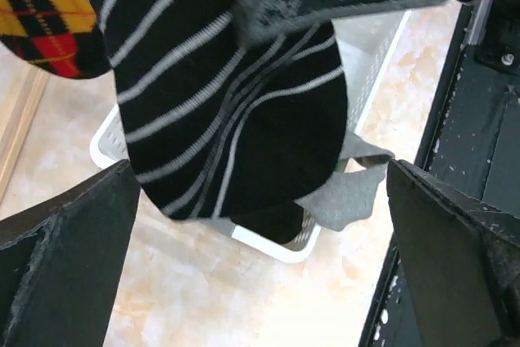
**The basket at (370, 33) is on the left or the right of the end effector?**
right

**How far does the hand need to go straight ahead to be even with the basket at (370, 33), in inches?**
about 12.3 in

